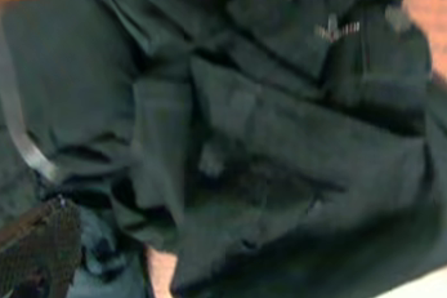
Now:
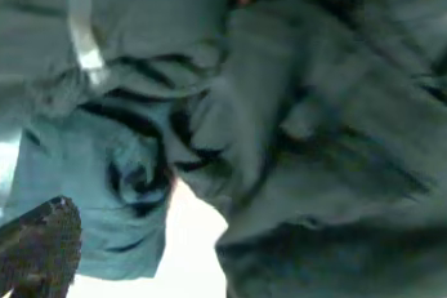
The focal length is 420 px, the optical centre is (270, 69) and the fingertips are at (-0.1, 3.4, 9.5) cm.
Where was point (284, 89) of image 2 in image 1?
[189, 137]
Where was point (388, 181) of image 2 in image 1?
[300, 191]
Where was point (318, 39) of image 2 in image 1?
[207, 86]
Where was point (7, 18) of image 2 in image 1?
out of view
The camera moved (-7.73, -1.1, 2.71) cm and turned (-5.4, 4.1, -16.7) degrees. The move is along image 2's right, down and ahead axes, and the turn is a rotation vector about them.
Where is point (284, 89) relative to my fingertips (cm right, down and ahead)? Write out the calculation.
In image 1: (189, 137)
Lens distortion: small
Without the rotation = (189, 137) rotated by (5.4, -4.1, 16.7) degrees = (148, 68)
Shift in x = 148 - 284 = -136 px
Pixels from centre = 148 - 270 = -122 px
Depth = (focal length · move right - pixels from centre · move ahead) / shift = (420 · (-7.73) - (-122) · 2.71) / (-136) = (-3246.6 - (-330.62)) / (-136) = -2915.98 / (-136) = 21.4 cm
Right of the camera = (x - centre x) · depth / focal length = (284 - 270) · 21.4 / 420 = 0.7 cm
Down from the camera = (y - centre y) · depth / focal length = (89 - 69) · 21.4 / 420 = 1.0 cm
Offset = (right, down, depth) - fingertips = (0.7, 1.0, 21.4) - (-0.1, 3.4, 9.5) = (0.8, -2.4, 11.9) cm
Between the fingers? no
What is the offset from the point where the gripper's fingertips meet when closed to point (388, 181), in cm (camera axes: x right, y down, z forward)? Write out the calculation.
In image 1: (300, 191)
Lens distortion: small
Without the rotation = (300, 191) rotated by (5.4, -4.1, 16.7) degrees = (240, 149)
Shift in x = 240 - 388 = -148 px
Pixels from centre = 240 - 270 = -30 px
Depth = (focal length · move right - pixels from centre · move ahead) / shift = (420 · (-7.73) - (-30) · 2.71) / (-148) = (-3246.6 - (-81.3)) / (-148) = -3165.3 / (-148) = 21.4 cm
Right of the camera = (x - centre x) · depth / focal length = (388 - 270) · 21.4 / 420 = 6.0 cm
Down from the camera = (y - centre y) · depth / focal length = (181 - 69) · 21.4 / 420 = 5.7 cm
Offset = (right, down, depth) - fingertips = (6.0, 5.7, 21.4) - (-0.1, 3.4, 9.5) = (6.1, 2.3, 11.9) cm
Between the fingers? no
